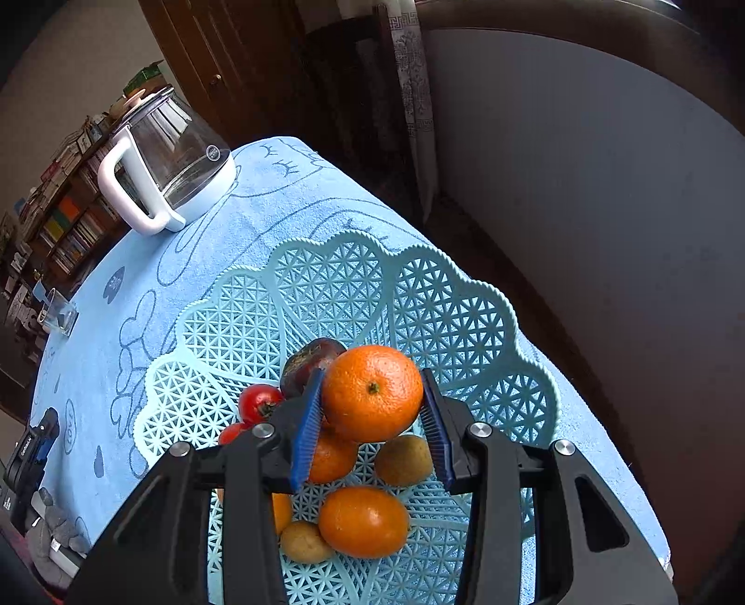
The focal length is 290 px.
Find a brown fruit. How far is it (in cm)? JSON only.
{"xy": [303, 545], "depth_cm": 9.5}
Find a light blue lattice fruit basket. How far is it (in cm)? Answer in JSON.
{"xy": [342, 288], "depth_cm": 16.4}
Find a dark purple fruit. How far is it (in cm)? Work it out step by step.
Location: (319, 352)
Edge pixels: (280, 390), (332, 339)
Size in the image = sqrt((332 - 280)**2 + (390 - 339)**2) = 73 px
True size ~ 3.9 cm
Distance = focal length * true size / size in the image = 290 * 3.9 / 73 = 15.5 cm
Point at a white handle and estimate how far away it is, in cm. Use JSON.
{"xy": [145, 225], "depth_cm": 26.1}
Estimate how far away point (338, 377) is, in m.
0.100
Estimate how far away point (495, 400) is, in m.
0.112
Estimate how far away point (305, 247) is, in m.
0.158
